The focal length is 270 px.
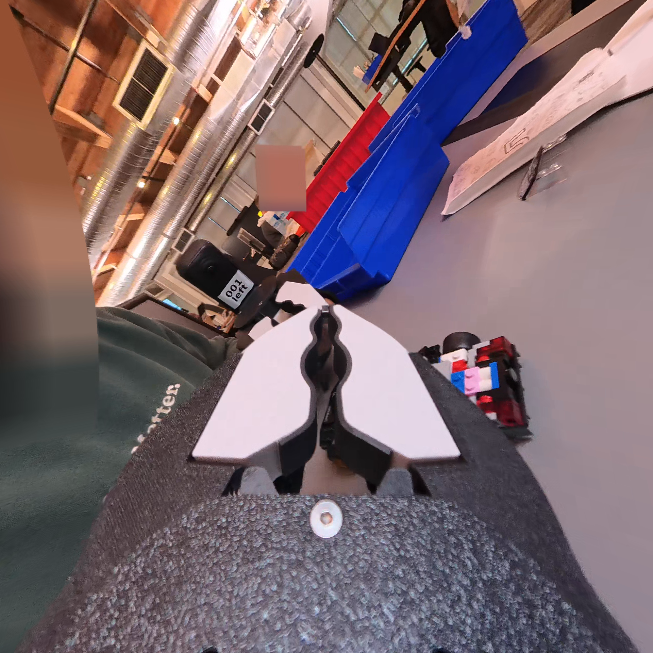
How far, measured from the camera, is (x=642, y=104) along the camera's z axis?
202 millimetres

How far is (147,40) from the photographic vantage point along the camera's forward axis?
2636 mm

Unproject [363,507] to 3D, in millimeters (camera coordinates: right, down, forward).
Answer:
(7, 34, 51)

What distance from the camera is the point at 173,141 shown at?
4911 mm

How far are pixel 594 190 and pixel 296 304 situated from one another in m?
0.235

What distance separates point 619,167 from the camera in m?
0.185

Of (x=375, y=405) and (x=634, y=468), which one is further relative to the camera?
(x=634, y=468)

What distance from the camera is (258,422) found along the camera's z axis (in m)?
0.072

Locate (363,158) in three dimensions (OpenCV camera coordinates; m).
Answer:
(0.108, -0.492, 0.803)

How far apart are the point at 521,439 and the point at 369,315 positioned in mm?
238

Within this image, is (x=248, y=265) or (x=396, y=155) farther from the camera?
(x=248, y=265)

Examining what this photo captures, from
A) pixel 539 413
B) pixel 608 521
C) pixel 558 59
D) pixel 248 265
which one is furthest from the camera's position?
pixel 248 265

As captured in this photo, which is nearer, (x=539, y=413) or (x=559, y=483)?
(x=559, y=483)

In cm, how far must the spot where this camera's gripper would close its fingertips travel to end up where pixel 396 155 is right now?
34.7

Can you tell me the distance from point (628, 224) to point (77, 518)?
0.416 metres

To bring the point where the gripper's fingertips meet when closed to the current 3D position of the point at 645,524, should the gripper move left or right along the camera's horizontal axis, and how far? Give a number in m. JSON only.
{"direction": "right", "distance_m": 0.107}

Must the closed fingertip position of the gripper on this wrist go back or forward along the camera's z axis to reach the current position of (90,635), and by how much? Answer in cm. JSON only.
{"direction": "back", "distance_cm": 10.7}

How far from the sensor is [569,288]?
0.533 ft

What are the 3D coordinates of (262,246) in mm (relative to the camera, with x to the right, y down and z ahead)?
(-707, -878, 3004)

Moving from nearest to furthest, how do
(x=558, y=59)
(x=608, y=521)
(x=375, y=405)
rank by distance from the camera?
(x=375, y=405) → (x=608, y=521) → (x=558, y=59)

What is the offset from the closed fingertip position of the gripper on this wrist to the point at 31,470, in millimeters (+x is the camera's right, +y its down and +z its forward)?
(-224, 118, 64)

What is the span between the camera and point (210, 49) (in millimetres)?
2925

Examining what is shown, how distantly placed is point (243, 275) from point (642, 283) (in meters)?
0.312

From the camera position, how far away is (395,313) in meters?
0.308

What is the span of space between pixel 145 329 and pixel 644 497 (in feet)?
1.458

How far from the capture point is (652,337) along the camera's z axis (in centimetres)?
11.9

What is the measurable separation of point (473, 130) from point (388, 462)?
581 millimetres
